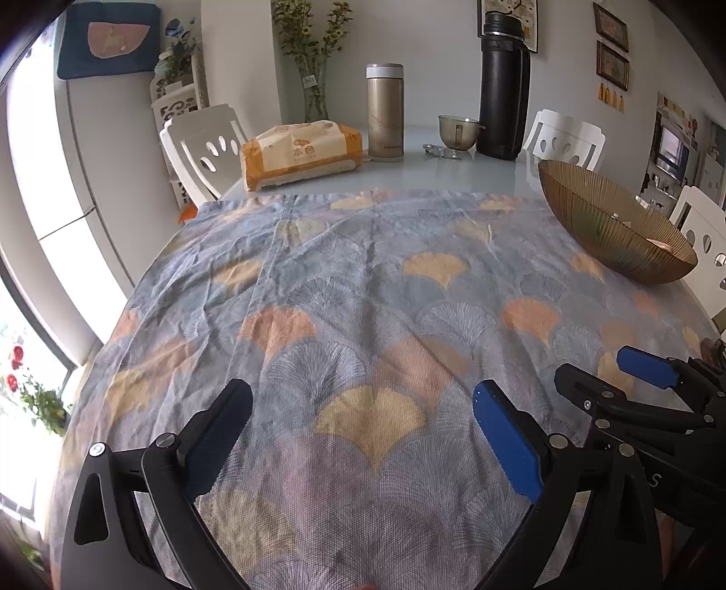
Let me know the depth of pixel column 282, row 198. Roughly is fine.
The camera's distance to pixel column 282, row 198 comes out to 0.34 m.

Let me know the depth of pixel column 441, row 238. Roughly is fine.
The camera's distance to pixel column 441, row 238 comes out to 0.26 m.

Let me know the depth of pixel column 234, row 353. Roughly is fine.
The camera's distance to pixel column 234, row 353 comes out to 0.17 m.

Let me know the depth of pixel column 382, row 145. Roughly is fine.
The camera's distance to pixel column 382, row 145 comes out to 0.46 m.

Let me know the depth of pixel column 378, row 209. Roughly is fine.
The camera's distance to pixel column 378, row 209 comes out to 0.31 m.

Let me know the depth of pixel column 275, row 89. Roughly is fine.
The camera's distance to pixel column 275, row 89 comes out to 0.63 m.

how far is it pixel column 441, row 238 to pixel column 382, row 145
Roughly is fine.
The straight-line distance between pixel column 441, row 238 and pixel column 382, row 145 is 0.30 m.

